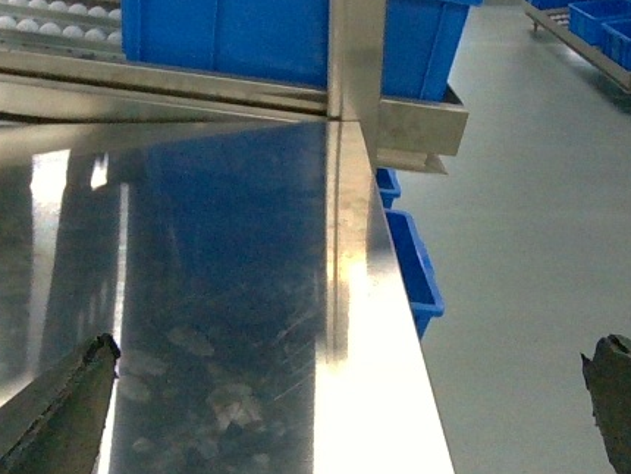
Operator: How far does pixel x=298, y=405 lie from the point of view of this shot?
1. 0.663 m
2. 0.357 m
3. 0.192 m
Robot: 2
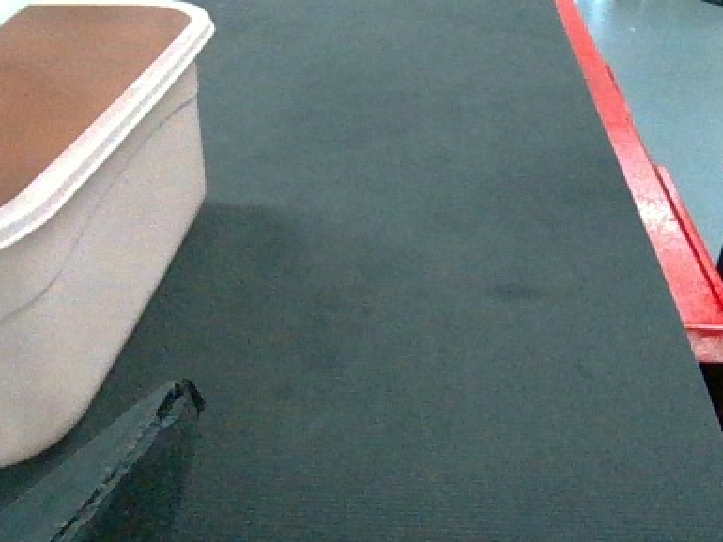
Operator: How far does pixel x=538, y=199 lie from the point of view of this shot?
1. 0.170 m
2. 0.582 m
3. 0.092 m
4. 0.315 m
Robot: 2
